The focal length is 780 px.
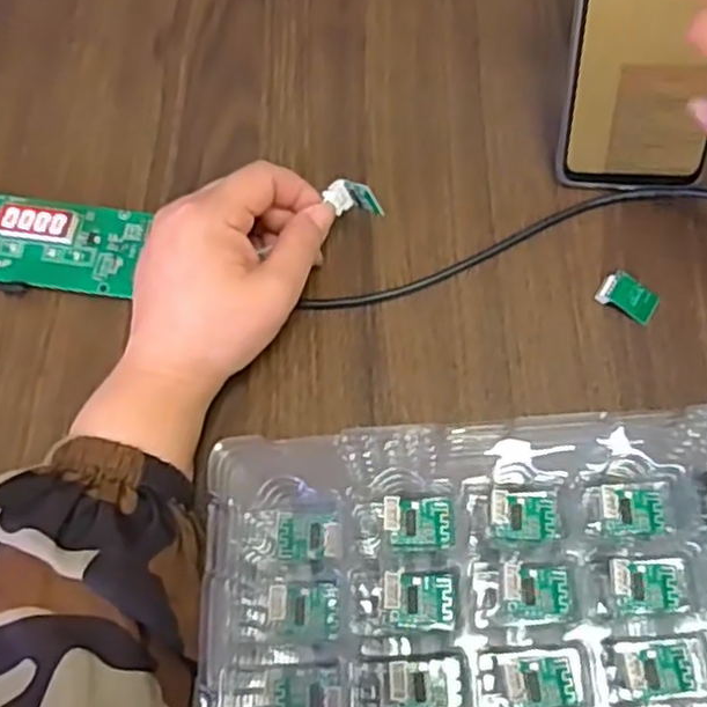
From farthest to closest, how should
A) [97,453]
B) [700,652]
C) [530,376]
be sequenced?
1. [530,376]
2. [97,453]
3. [700,652]

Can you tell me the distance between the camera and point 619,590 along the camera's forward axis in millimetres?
285

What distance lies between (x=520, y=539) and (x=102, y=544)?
0.155 m

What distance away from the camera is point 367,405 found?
0.370m

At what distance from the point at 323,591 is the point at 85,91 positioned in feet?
1.028

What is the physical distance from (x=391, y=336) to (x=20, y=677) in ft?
0.673

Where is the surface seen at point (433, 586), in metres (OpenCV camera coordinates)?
(0.031, 0.089, 0.298)

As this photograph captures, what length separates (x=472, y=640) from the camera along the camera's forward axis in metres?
0.291

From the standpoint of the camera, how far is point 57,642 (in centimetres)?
27.9

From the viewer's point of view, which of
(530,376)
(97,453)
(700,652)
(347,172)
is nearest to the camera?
(700,652)

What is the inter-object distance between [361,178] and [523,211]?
0.087m

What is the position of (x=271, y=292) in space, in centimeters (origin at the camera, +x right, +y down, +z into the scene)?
(-3.4, -2.6, 34.2)

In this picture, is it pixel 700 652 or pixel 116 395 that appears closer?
pixel 700 652

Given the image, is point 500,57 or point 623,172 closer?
point 623,172

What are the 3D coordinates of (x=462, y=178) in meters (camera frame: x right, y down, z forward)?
(0.059, -0.093, 0.412)

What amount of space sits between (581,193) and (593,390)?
11.0 centimetres

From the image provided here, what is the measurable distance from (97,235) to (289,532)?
186 millimetres

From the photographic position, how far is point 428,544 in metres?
0.305

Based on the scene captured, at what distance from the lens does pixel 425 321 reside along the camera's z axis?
0.383 metres

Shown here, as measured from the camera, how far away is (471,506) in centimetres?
30.7

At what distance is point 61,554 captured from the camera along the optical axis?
0.920ft

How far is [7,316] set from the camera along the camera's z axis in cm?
39.9

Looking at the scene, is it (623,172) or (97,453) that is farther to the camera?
(623,172)
